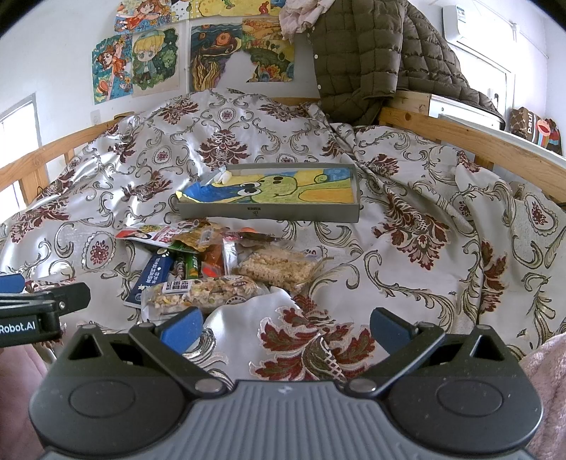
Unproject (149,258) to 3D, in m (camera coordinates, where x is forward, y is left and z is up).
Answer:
(0.352, 0.203, -0.019)

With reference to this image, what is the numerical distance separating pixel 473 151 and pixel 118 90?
1488mm

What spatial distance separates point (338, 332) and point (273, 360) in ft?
0.233

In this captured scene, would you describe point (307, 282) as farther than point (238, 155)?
No

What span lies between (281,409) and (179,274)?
12.55 inches

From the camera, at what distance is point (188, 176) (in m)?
0.655

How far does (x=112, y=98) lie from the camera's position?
3.195ft

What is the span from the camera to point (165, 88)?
1.027 meters

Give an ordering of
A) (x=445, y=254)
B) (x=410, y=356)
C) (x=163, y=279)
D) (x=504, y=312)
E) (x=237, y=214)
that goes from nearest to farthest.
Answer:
(x=410, y=356) < (x=504, y=312) < (x=163, y=279) < (x=445, y=254) < (x=237, y=214)

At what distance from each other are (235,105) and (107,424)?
3.191 ft

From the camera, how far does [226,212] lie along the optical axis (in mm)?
460

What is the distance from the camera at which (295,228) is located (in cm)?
42.2

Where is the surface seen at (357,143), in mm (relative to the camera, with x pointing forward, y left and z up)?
(734, -216, 311)

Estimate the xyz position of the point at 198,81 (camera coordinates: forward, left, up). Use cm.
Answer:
(104.7, 42.7, 80.0)

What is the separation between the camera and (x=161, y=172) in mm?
639

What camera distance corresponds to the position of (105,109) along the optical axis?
39.07 inches

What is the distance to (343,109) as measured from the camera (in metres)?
0.875

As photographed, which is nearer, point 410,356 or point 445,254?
point 410,356

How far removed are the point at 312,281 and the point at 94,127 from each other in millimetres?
1049

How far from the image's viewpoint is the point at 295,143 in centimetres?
77.8

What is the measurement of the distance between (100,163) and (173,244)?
481 millimetres

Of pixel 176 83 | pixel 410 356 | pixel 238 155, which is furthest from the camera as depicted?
pixel 176 83
